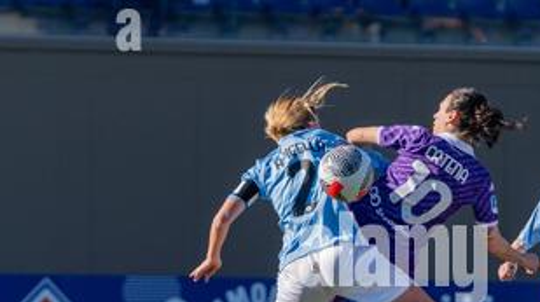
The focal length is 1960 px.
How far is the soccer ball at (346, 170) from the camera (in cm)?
1046.1
